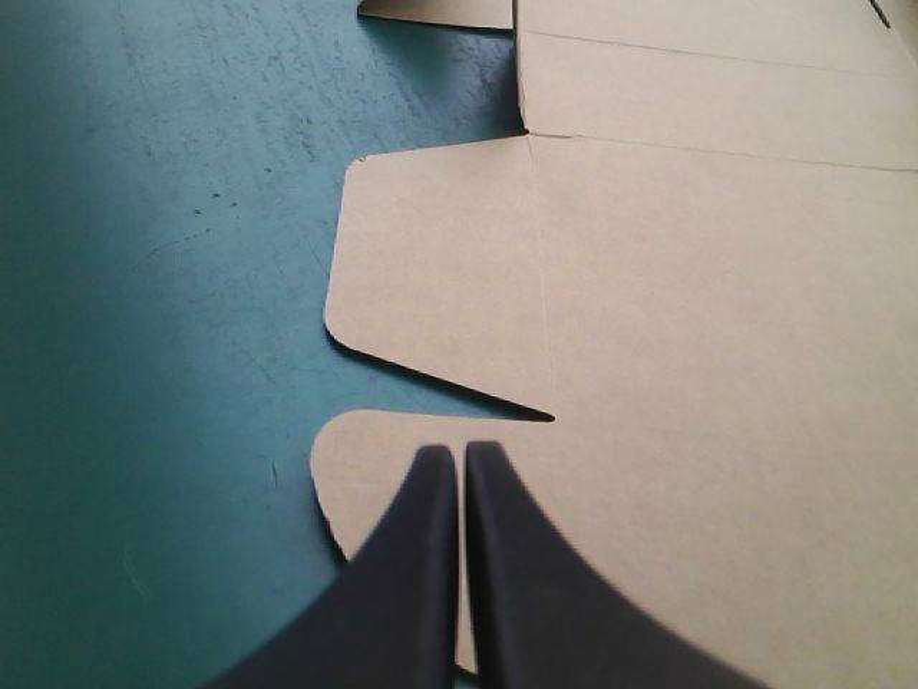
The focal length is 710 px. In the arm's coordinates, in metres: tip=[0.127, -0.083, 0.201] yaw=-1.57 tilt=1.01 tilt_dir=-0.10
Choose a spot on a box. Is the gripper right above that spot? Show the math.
Box: pixel (689, 289)
Going straight down, the gripper lands at: (395, 662)
Error right in the image ≈ 0.138 m
Error up in the image ≈ 0.166 m
Image right, in the arm's axes = (cos(yaw), sin(yaw)) = (cos(-1.57), sin(-1.57)) = (0.001, -1.000)
Image up, in the arm's axes = (-sin(yaw), cos(yaw)) = (1.000, 0.001)
Move = error right · image right + error up · image up = 0.138 · (0.001, -1.000) + 0.166 · (1.000, 0.001) = (0.166, -0.138) m
New position = tip + move = (0.127, -0.083) + (0.166, -0.138) = (0.293, -0.221) m
Distance to move = √(0.166² + (-0.138)²) = 0.216 m
Lined up (within 0.02 m)? 0.216 ≥ 0.02, so no
